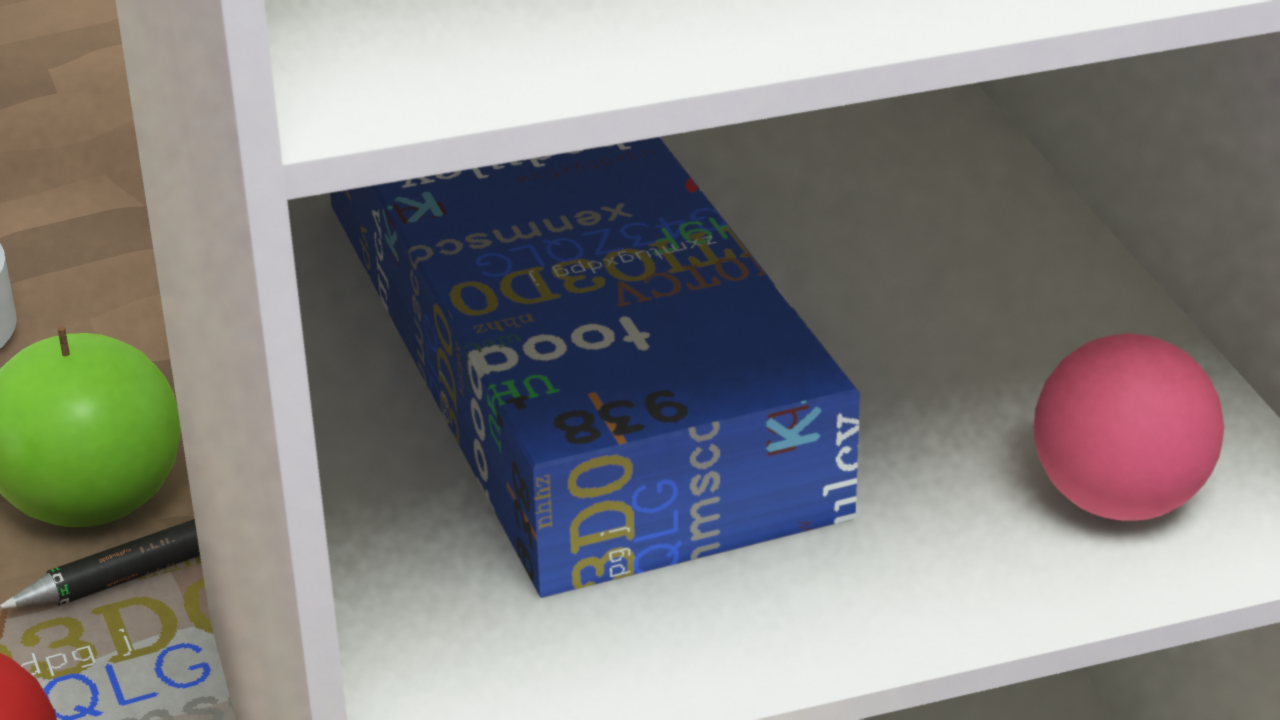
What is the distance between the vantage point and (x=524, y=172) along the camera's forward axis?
64.4cm

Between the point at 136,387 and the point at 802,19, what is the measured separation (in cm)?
41.2

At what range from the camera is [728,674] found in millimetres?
538

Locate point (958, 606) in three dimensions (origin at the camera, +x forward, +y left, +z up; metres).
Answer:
(0.555, -0.071, -0.055)

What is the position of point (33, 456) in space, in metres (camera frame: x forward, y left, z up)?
(0.806, 0.195, -0.031)

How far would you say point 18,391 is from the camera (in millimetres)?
811

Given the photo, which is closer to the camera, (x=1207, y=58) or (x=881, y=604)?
(x=881, y=604)

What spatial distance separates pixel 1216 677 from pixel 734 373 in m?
0.190

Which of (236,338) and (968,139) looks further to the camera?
(968,139)

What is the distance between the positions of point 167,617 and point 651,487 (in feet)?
0.973

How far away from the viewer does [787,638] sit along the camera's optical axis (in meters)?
0.548

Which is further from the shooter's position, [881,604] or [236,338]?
[881,604]

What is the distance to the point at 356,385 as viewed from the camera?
0.631m

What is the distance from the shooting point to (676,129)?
442 millimetres

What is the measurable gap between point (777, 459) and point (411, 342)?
0.389ft

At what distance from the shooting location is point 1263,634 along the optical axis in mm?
641

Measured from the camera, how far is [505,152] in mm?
434
